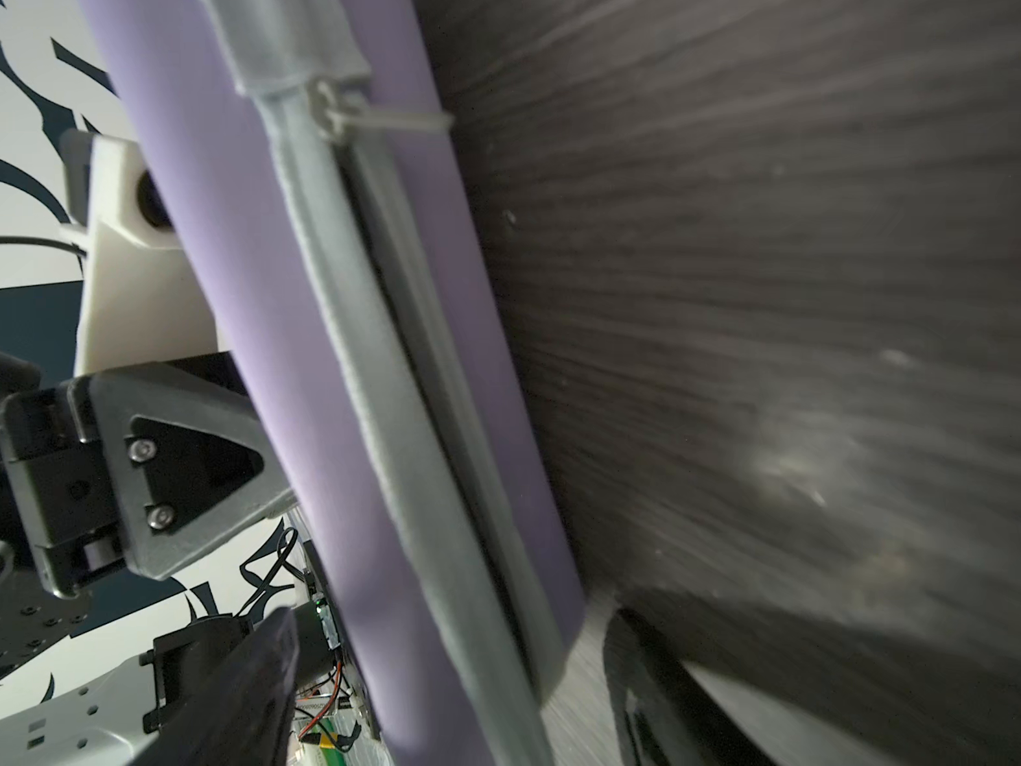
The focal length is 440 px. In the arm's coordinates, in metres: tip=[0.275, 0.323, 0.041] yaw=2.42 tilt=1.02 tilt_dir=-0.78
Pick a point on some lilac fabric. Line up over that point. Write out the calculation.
Lilac fabric: at (201, 135)
Going straight down, the gripper lands at: (470, 629)
Error right in the image ≈ -0.024 m
Error up in the image ≈ 0.089 m
Image right, in the arm's axes = (cos(yaw), sin(yaw)) = (cos(2.42), sin(2.42)) = (-0.751, 0.661)
Image up, in the arm's axes = (-sin(yaw), cos(yaw)) = (-0.661, -0.751)
Move = error right · image right + error up · image up = -0.024 · (-0.751, 0.661) + 0.089 · (-0.661, -0.751) = (-0.041, -0.083) m
Target = tip + move = (0.275, 0.323) + (-0.041, -0.083) = (0.234, 0.240) m
Distance to move = √((-0.041)² + (-0.083)²) = 0.093 m
Lined up before moving (within 0.02 m)? 0.093 ≥ 0.02, so no
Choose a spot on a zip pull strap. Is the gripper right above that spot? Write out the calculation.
Zip pull strap: at (340, 115)
Going straight down, the gripper lands at: (470, 629)
Error right in the image ≈ -0.013 m
Error up in the image ≈ 0.092 m
Image right, in the arm's axes = (cos(yaw), sin(yaw)) = (cos(2.42), sin(2.42)) = (-0.751, 0.661)
Image up, in the arm's axes = (-sin(yaw), cos(yaw)) = (-0.661, -0.751)
Move = error right · image right + error up · image up = -0.013 · (-0.751, 0.661) + 0.092 · (-0.661, -0.751) = (-0.051, -0.078) m
Target = tip + move = (0.275, 0.323) + (-0.051, -0.078) = (0.224, 0.245) m
Distance to move = √((-0.051)² + (-0.078)²) = 0.093 m
Lined up (within 0.02 m)? 0.093 ≥ 0.02, so no
